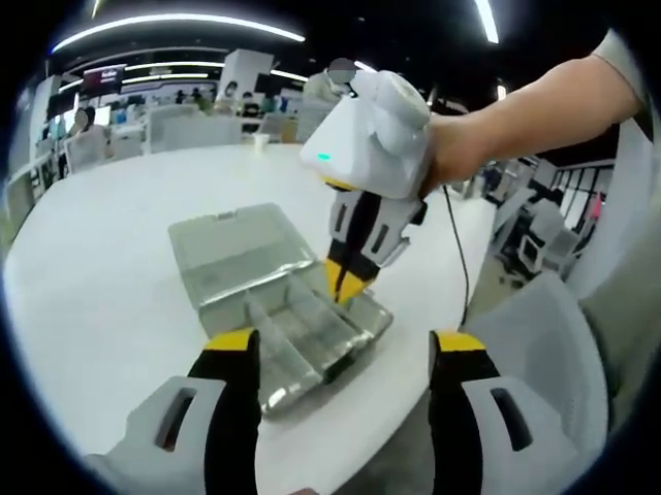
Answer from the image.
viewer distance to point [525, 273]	189 cm
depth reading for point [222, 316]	19 cm
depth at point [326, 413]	16 cm
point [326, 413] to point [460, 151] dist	26 cm
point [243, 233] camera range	27 cm
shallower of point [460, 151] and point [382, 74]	point [382, 74]
